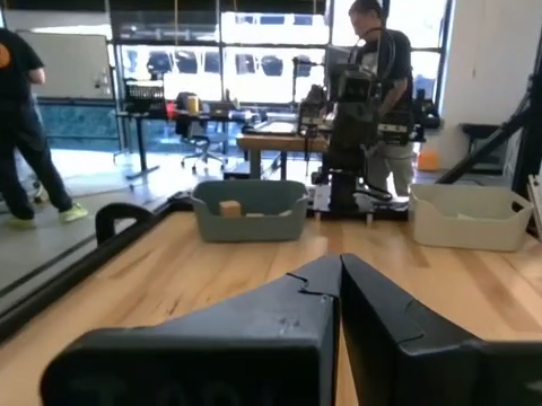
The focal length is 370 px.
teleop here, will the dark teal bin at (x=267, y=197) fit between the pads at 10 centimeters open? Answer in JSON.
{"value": false}

